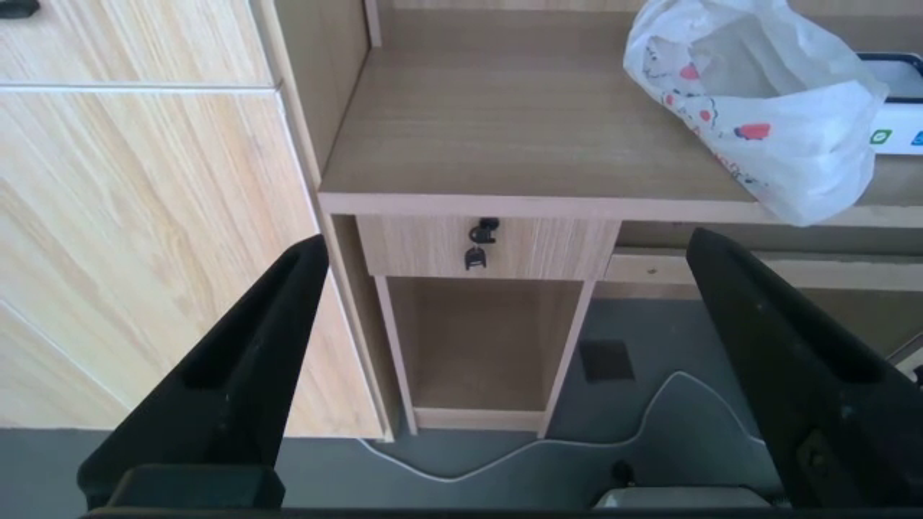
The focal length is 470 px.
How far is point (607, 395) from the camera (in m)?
1.101
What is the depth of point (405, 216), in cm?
51.6
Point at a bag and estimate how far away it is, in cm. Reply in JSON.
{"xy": [765, 81], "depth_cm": 57.8}
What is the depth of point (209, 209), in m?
0.505
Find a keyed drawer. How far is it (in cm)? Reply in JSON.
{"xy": [414, 245], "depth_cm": 55.1}
